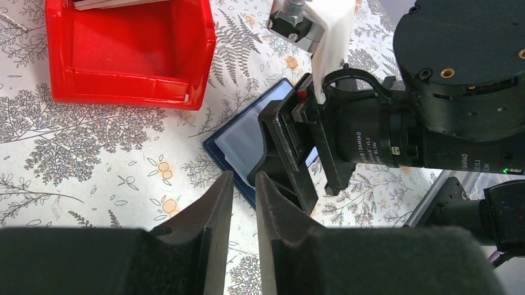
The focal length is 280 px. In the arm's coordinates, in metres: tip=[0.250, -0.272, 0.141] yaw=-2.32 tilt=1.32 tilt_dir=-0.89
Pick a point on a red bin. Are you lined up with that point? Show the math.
Red bin: at (130, 52)
Where the gripper would land, going straight down: (177, 212)
Offset right in the image: about -0.066 m
Offset up in the image: about 0.153 m
Image right, in the arm's axes = (cos(yaw), sin(yaw)) = (cos(-2.32), sin(-2.32)) = (-0.681, -0.732)
Image up, in the arm's axes = (-sin(yaw), cos(yaw)) = (0.732, -0.681)
Move = offset right * image right + offset up * image up = -0.066 * (-0.681, -0.732) + 0.153 * (0.732, -0.681) = (0.157, -0.056) m
New position = tip + move = (0.250, -0.272) + (0.157, -0.056) = (0.407, -0.328) m
Distance to move = sqrt(0.157^2 + (-0.056)^2) = 0.167 m
Lined up (within 0.02 m)? 0.167 >= 0.02, so no
